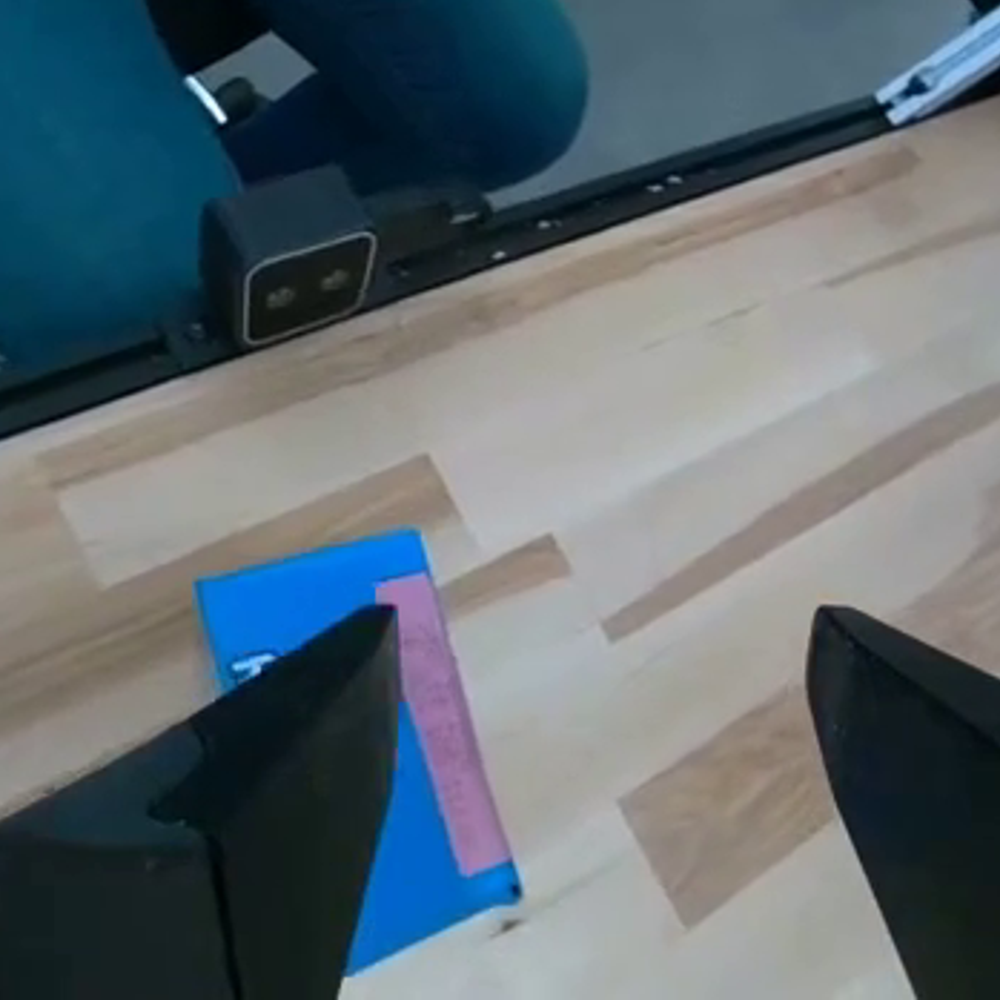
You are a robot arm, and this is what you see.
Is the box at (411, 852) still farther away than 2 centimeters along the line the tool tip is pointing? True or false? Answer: True
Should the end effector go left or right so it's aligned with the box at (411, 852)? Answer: I'm going with left.
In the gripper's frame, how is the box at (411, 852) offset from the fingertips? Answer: It's 3.0 centimeters left, 5.8 centimeters down and 3.1 centimeters forward in the gripper's frame.
